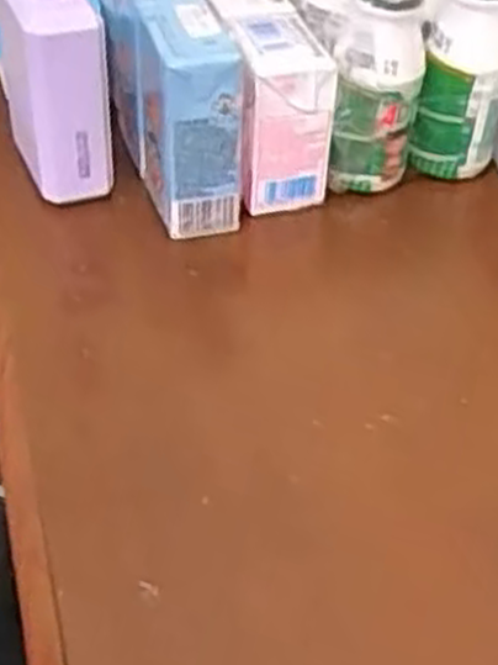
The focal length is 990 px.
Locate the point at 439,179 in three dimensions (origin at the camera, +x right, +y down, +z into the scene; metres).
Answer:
(0.096, -0.076, 0.509)

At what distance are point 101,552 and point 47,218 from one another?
0.20m

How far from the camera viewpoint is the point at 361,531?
34.7cm

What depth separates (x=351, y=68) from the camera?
45.7cm

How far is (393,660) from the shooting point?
307 millimetres

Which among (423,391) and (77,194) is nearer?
(423,391)

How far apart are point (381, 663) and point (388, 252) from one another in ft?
0.75

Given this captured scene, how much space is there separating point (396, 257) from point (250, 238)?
0.07 m

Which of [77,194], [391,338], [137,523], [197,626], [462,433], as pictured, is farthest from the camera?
[77,194]

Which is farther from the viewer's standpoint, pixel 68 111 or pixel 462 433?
pixel 68 111

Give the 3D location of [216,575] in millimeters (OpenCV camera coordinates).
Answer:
(-11, 82, 329)

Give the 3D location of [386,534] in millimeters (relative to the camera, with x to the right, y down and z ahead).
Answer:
(49, 72, 347)

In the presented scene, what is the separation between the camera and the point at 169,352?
41.1 cm

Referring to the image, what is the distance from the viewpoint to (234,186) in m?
0.46

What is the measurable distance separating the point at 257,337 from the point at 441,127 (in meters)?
0.15

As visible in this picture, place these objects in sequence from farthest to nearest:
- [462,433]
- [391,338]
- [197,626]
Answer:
1. [391,338]
2. [462,433]
3. [197,626]

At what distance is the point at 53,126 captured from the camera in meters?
0.46

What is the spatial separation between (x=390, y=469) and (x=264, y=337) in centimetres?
8.5

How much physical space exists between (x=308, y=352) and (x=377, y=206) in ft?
0.39

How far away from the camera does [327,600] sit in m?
0.32

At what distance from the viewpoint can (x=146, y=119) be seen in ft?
1.52

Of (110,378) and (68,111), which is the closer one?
(110,378)

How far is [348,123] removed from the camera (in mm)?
466
